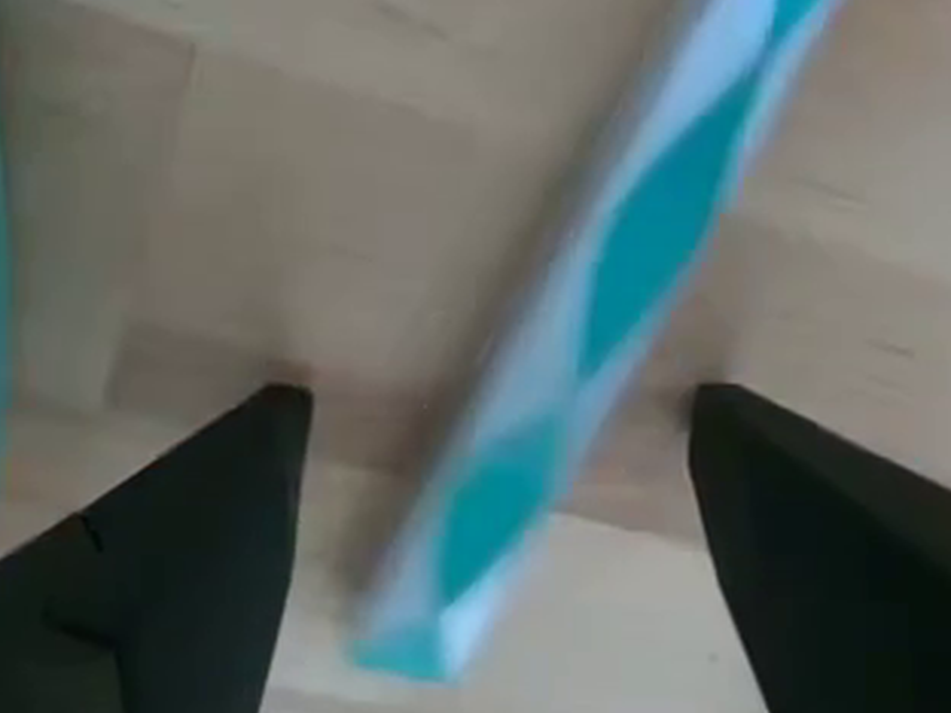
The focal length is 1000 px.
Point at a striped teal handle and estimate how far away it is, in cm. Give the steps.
Pixel: (687, 217)
Edge pixels: (595, 154), (716, 220)
Size in pixels = √((716 - 595)² + (220 - 154)²) = 138 px
Actual size ≈ 1.3 cm
Distance = focal length · actual size / size in pixels = 1000 · 1.3 / 138 = 9.4 cm
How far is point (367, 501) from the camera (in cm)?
12.2
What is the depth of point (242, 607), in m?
0.08
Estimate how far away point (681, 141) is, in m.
0.09
